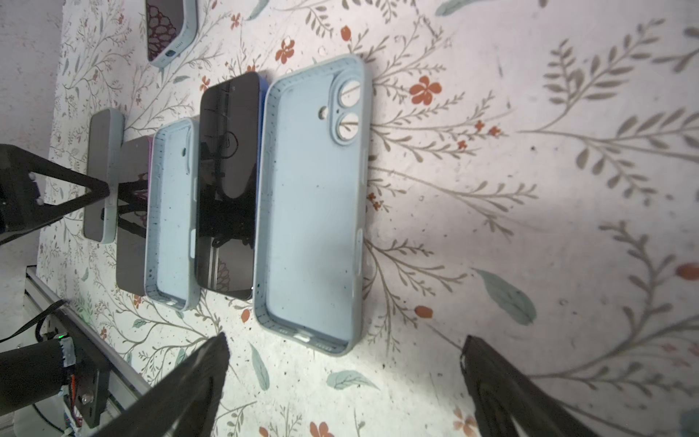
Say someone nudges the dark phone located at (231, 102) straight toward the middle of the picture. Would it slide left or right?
right

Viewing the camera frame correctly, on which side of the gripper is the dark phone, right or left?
left

